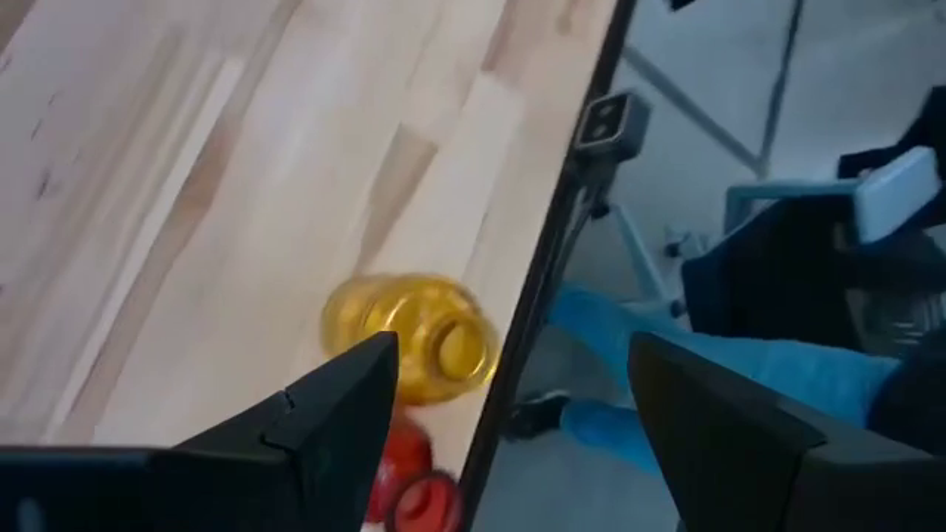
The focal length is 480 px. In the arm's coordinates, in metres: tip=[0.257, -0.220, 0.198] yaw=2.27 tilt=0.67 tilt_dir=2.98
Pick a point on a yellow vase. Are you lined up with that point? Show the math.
Yellow vase: at (416, 305)
Where the gripper would land, going straight down: (314, 322)
Gap right in the image ≈ 0.025 m
Gap up in the image ≈ 0.010 m
Image right, in the arm's axes = (cos(yaw), sin(yaw)) = (cos(2.27), sin(2.27)) = (-0.644, 0.765)
Image up, in the arm's axes = (-sin(yaw), cos(yaw)) = (-0.765, -0.644)
Move = gap right × image right + gap up × image up = 0.025 × (-0.644, 0.765) + 0.010 × (-0.765, -0.644) = (-0.024, 0.013) m
Goal = tip + move = (0.257, -0.220) + (-0.024, 0.013) = (0.233, -0.207) m
Length of the move = √((-0.024)² + 0.013²) = 0.027 m
Lined up (within 0.02 m)? 0.027 ≥ 0.02, so no
